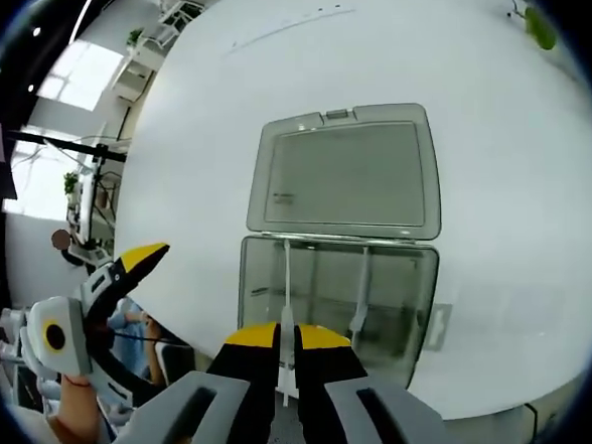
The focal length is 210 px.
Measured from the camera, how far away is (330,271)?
0.638 ft

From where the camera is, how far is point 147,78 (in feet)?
9.107

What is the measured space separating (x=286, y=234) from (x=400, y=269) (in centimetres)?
10.4

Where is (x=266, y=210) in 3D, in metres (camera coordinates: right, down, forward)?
(-0.028, -0.010, 0.199)

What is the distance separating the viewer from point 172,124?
0.382 m

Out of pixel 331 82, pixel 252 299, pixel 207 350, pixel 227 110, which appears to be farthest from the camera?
pixel 227 110

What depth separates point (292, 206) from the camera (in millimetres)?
190

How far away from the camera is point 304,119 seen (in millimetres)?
192

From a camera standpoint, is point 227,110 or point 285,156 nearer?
point 285,156

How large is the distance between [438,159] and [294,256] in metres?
0.171

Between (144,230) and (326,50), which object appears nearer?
(326,50)

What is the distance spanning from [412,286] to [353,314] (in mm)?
59

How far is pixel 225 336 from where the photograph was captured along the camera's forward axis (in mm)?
248

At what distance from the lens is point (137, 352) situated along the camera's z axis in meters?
0.654

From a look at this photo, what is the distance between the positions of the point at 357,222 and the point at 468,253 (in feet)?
0.353

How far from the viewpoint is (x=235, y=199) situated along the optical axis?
260 mm

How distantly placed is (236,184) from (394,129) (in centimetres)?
19.5

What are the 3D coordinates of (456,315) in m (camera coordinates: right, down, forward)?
(0.144, 0.081, 0.136)

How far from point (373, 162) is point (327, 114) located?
2.48 inches

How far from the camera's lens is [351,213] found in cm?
16.8

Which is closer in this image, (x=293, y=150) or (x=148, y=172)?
(x=293, y=150)

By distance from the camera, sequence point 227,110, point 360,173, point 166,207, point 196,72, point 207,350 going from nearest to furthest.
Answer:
point 360,173, point 207,350, point 227,110, point 166,207, point 196,72

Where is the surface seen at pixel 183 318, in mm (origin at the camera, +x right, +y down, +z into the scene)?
(-186, 160, 293)
